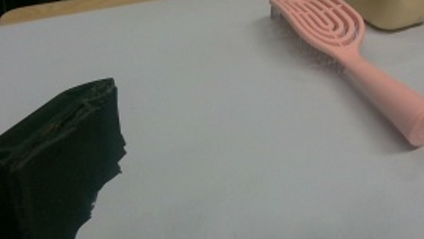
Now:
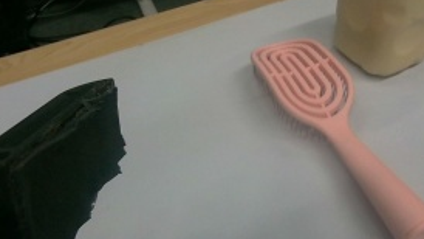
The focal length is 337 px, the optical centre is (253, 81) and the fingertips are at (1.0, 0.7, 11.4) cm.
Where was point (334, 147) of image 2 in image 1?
[346, 70]
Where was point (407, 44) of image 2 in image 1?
out of view
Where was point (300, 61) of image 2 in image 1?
[316, 6]
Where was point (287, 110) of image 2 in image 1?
[305, 39]
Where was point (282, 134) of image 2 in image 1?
[296, 66]
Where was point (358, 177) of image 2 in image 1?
[367, 92]
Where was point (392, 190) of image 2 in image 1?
[399, 91]
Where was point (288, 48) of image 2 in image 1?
out of view
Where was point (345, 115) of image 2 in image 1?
[356, 46]
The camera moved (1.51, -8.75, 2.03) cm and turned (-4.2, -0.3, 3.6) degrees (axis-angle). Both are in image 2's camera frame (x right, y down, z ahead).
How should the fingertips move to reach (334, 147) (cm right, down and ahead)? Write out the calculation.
Match in image 1: (346, 70)
Lens distortion: small
Without the rotation = (346, 70) rotated by (4.2, 0.3, -3.6) degrees = (347, 39)
Shift in y = 39 - 147 = -108 px
Pixels from centre = 39 - 81 = -42 px
Depth = (focal length * move down - pixels from centre * move ahead) / shift = (337 * (-8.75) - (-42) * 2.03) / (-108) = (-2948.75 - (-85.26)) / (-108) = -2863.49 / (-108) = 26.5 cm
Right of the camera = (x - centre x) * depth / focal length = (334 - 253) * 26.5 / 337 = 6.4 cm
Down from the camera = (y - centre y) * depth / focal length = (147 - 81) * 26.5 / 337 = 5.2 cm
Offset = (right, down, depth) - fingertips = (6.4, 5.2, 26.5) - (1.0, 0.7, 11.4) = (5.4, 4.5, 15.1) cm
Would the fingertips close on that exact spot? no
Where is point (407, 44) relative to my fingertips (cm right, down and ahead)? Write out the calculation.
Match in image 1: out of view, so can't triangulate
Estimated depth ~ 31.5 cm
Right of the camera = (x - centre x) * depth / focal length = (407 - 253) * 31.5 / 337 = 14.4 cm
Down from the camera = (y - centre y) * depth / focal length = (44 - 81) * 31.5 / 337 = -3.5 cm
Offset = (right, down, depth) - fingertips = (14.4, -3.5, 31.5) - (1.0, 0.7, 11.4) = (13.4, -4.2, 20.1) cm
Would the fingertips close on that exact spot? no
